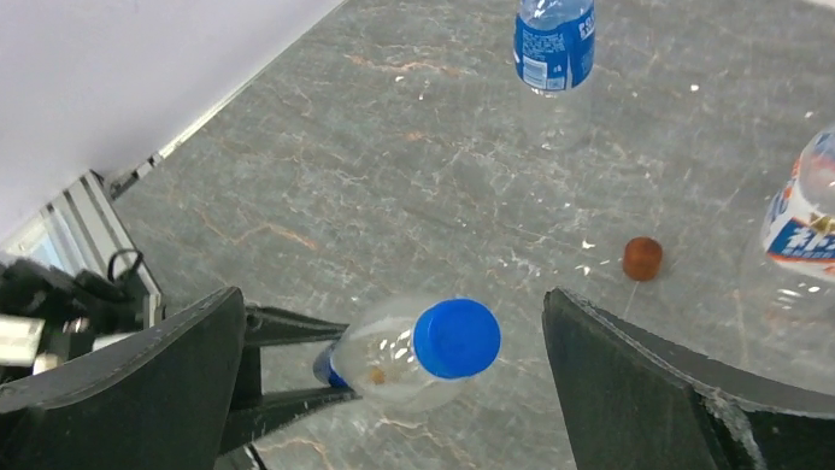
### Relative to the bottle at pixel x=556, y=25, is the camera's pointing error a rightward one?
no

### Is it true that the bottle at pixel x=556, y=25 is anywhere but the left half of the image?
yes

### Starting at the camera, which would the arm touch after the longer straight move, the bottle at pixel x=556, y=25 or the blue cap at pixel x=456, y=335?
the bottle

